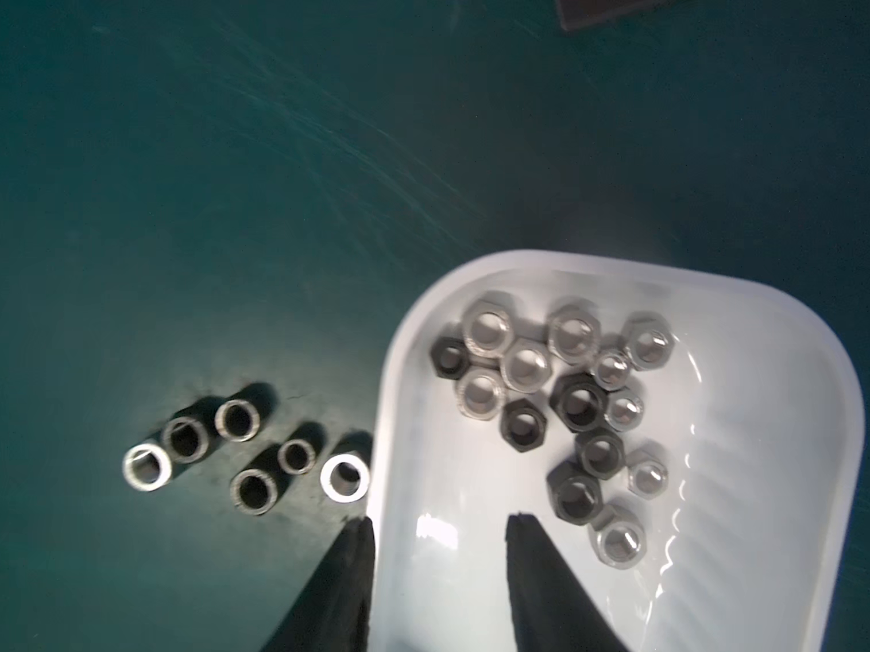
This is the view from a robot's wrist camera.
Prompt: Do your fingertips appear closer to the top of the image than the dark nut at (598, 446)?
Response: no

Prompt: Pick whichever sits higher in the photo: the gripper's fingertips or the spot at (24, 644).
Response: the gripper's fingertips

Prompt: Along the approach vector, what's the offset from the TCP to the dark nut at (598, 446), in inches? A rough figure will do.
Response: 4in

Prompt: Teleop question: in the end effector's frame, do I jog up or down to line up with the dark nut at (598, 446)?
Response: down

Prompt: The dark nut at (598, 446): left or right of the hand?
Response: right

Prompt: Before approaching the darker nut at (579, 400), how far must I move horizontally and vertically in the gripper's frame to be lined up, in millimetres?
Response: 72mm to the right, then 23mm down

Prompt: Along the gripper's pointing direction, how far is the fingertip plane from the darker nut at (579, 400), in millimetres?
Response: 95mm

